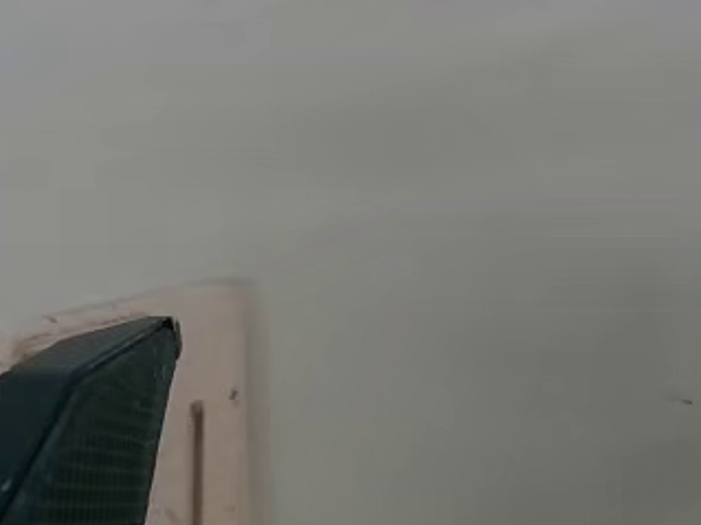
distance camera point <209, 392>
18.4 cm
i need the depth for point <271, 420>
17.7 cm
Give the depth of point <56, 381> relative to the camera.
7.5 cm
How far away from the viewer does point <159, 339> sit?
9.7 cm
